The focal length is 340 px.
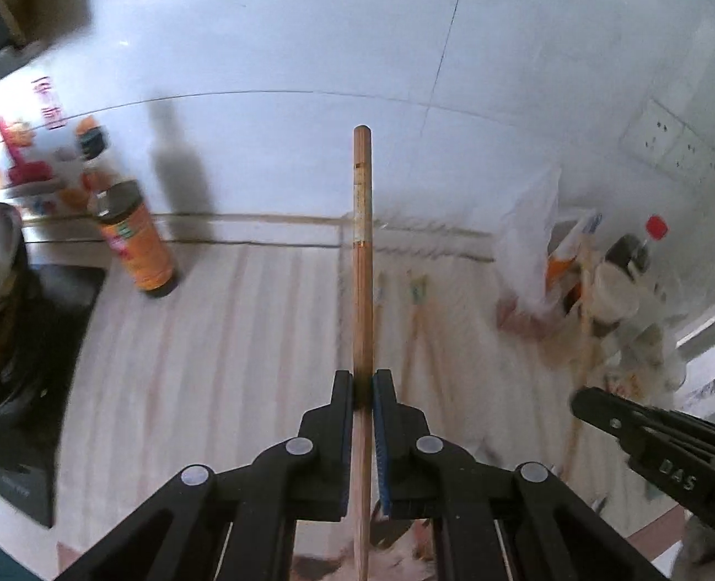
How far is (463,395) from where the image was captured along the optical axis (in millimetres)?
385

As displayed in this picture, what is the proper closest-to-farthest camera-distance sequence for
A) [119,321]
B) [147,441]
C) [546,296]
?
[147,441] < [119,321] < [546,296]

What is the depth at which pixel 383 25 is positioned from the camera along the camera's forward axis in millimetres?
230

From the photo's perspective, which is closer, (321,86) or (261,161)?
(321,86)

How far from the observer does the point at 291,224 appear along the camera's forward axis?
44.7cm

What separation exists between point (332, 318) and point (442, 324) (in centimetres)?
14.5

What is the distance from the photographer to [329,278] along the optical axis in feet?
1.487

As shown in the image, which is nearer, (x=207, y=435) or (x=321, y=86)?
(x=321, y=86)

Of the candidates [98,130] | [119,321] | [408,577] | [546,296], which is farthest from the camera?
[546,296]

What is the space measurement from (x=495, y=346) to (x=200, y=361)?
15.00 inches

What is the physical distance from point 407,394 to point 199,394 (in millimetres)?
244

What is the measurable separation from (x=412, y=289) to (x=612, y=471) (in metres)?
0.417

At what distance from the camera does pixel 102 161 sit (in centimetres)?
24.3

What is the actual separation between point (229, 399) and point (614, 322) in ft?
1.487

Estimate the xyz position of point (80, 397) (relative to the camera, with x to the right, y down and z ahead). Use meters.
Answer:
(-0.360, 0.139, 0.312)

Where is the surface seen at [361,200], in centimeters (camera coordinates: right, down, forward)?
(0.2, -3.6, 13.1)

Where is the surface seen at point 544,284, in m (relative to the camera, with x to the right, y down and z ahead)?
(0.226, -0.008, 0.364)

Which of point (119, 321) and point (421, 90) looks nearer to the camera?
point (421, 90)

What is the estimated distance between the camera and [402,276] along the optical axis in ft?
1.532

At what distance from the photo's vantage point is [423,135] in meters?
0.337

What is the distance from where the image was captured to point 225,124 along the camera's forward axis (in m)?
0.318

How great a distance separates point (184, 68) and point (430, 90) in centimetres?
25.0

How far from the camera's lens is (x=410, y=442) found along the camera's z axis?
0.077m
